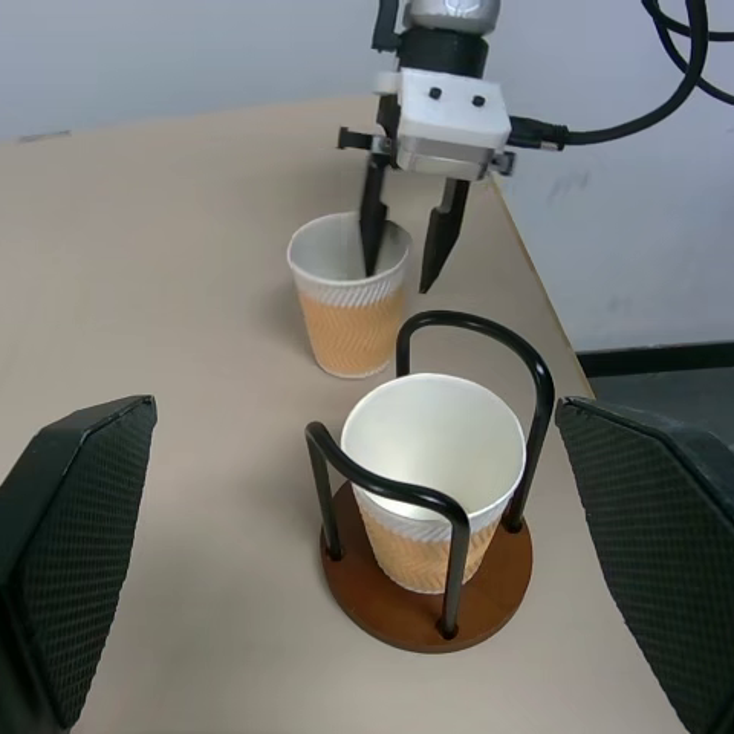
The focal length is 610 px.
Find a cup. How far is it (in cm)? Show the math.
Location: (350, 309)
Endpoints: (334, 375), (353, 212)
Size in pixels = √((353 − 334)² + (375 − 212)²) = 164 px
Actual size ≈ 9.9 cm
Depth = focal length × actual size / size in pixels = 610 × 9.9 / 164 = 36.8 cm
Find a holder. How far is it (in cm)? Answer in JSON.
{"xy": [375, 603], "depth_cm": 28.4}
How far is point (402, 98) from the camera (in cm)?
26.8
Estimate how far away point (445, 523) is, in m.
0.22
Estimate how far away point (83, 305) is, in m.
0.47
